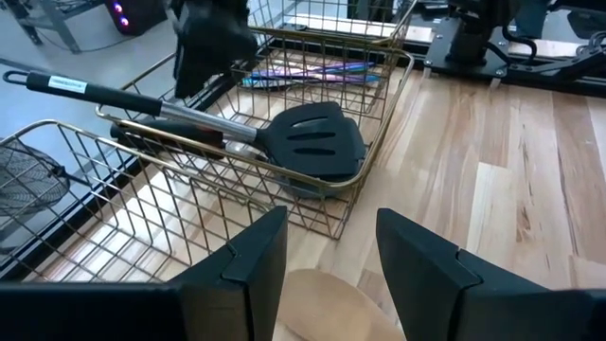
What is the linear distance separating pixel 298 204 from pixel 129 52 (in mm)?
3032

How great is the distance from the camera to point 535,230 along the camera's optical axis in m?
0.32

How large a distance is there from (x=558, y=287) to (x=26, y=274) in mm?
533

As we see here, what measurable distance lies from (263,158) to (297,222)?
9.1 centimetres

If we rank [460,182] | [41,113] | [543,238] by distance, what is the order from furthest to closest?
1. [41,113]
2. [460,182]
3. [543,238]

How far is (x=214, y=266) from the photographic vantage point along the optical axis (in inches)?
2.53

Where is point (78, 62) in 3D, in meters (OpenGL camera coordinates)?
(-1.987, 0.973, -2.654)

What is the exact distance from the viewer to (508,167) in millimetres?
383

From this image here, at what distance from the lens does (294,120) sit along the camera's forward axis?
40.9 cm

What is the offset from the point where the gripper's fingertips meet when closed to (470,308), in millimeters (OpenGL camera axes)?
(21, -6, 53)

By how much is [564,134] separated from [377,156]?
0.855ft

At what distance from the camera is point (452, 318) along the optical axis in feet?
0.20

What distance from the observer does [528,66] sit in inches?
19.41

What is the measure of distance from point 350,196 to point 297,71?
317 mm

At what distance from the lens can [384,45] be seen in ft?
1.26

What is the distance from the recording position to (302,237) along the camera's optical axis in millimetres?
338

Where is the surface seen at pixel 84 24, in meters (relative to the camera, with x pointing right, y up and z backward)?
(-2.320, 1.569, -3.191)

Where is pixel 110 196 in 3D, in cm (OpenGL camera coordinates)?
(-25.2, -3.0, -39.3)

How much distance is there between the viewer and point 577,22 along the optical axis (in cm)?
159.6

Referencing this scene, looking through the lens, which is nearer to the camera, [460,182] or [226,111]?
[460,182]

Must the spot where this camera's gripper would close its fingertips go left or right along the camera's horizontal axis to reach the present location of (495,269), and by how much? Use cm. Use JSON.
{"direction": "right", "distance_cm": 3.0}

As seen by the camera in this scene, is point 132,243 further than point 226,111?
No

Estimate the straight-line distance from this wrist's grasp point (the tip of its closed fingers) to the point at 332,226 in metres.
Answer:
0.24

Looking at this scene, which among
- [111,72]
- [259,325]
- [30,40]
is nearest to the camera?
[259,325]

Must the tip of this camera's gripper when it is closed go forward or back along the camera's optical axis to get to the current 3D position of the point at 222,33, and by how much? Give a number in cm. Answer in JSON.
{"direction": "forward", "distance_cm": 13.8}

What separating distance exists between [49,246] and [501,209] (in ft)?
1.66
